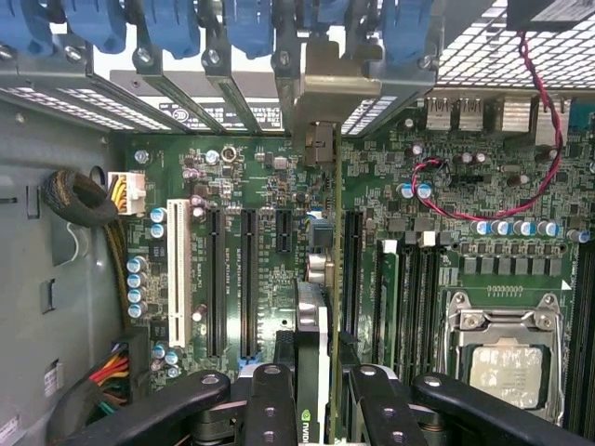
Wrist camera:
Query: The spot at (321, 30) or the spot at (113, 316), which one's closer?
Result: the spot at (321, 30)
Query: Identify whichever of the green motherboard near (446, 269) and the spot at (303, 101) lies farther from the camera.
Result: the green motherboard near (446, 269)
Query: Give the depth of the spot at (561, 181) relative to the camera. Give it in centimetres.
Result: 21.7 cm
Query: For this image, determine the depth of the spot at (218, 242). Give it in centimetres.
Result: 21.8 cm
Query: Is the spot at (378, 67) out past 5 cm from the camera?
Result: yes
Query: Tell me the distance between the spot at (303, 101) and the green motherboard near (446, 269). Give it in centimetres.
Result: 15.1 cm
